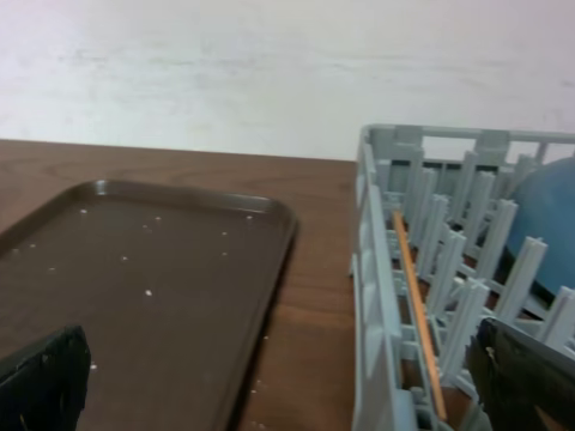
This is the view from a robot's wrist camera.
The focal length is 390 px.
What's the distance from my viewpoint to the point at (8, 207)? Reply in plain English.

Looks like 47.3 cm.

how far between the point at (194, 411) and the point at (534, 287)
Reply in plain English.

Straight line: 28.0 cm.

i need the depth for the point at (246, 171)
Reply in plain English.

Close to 57.7 cm.

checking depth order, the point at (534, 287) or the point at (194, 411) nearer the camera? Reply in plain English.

The point at (194, 411) is the nearer one.

